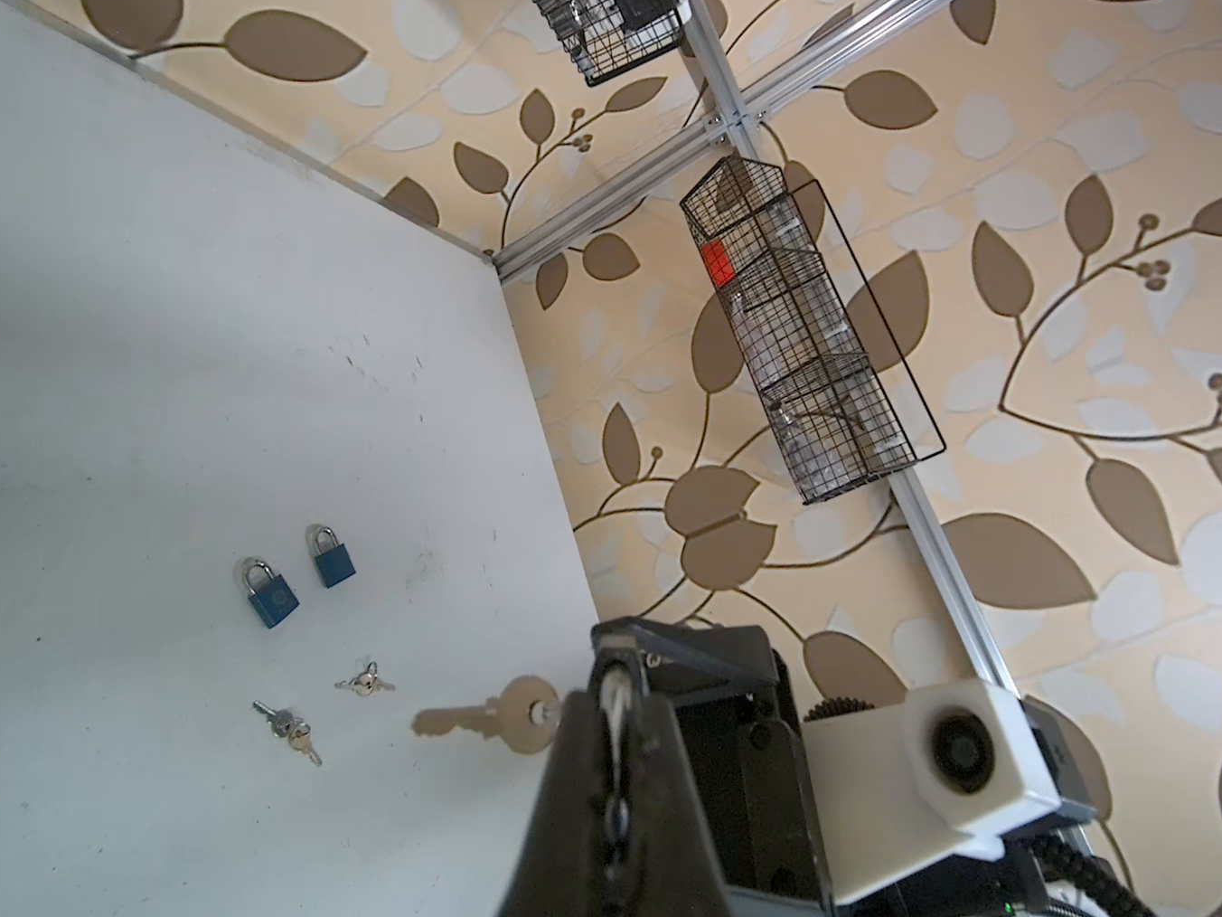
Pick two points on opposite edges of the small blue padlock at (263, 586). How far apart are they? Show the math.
Real span: about 4.6 cm
Endpoints: (245, 559), (285, 617)
Span in the image = sqrt((285 - 245)^2 + (617 - 559)^2) = 70 px
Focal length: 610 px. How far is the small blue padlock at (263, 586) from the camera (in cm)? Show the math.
Depth = focal length * real span / span in the image = 610 * 4.6 / 70 = 40.1 cm
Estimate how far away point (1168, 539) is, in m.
0.605
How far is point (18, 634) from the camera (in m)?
0.297
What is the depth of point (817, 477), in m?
0.602
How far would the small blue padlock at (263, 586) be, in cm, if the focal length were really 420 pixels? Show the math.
Depth = focal length * real span / span in the image = 420 * 4.6 / 70 = 27.6 cm
